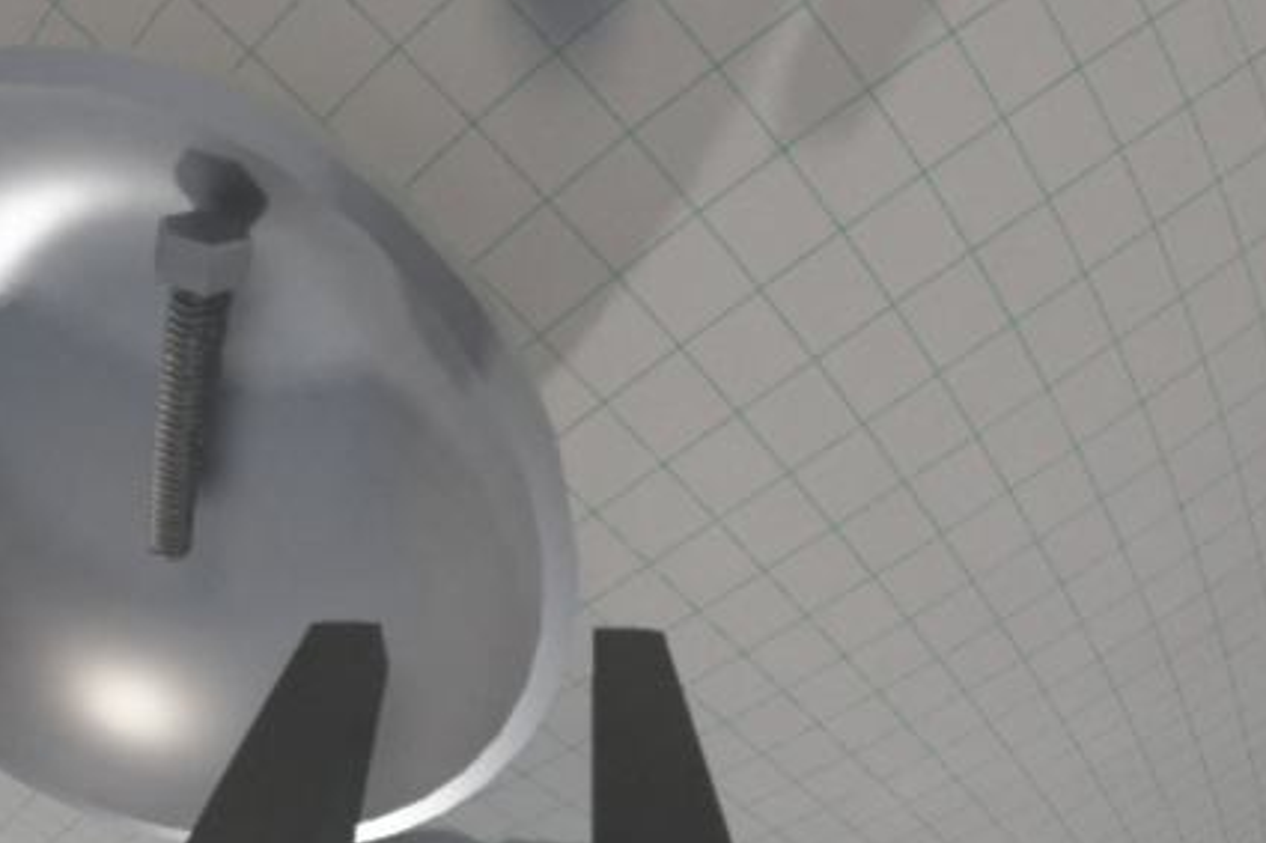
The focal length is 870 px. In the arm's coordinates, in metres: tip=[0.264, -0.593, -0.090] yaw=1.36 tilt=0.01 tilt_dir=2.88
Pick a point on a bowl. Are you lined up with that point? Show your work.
Bowl: at (25, 430)
Going straight down, the gripper lands at: (493, 599)
Error right in the image ≈ -0.064 m
Error up in the image ≈ 0.014 m
Image right, in the arm's axes = (cos(yaw), sin(yaw)) = (cos(1.36), sin(1.36)) = (0.209, 0.978)
Image up, in the arm's axes = (-sin(yaw), cos(yaw)) = (-0.978, 0.209)
Move = error right × image right + error up × image up = -0.064 × (0.209, 0.978) + 0.014 × (-0.978, 0.209) = (-0.027, -0.060) m
Goal = tip + move = (0.264, -0.593) + (-0.027, -0.060) = (0.237, -0.653) m
Length of the move = √((-0.027)² + (-0.060)²) = 0.066 m
Lined up (within 0.02 m)? 0.066 ≥ 0.02, so no
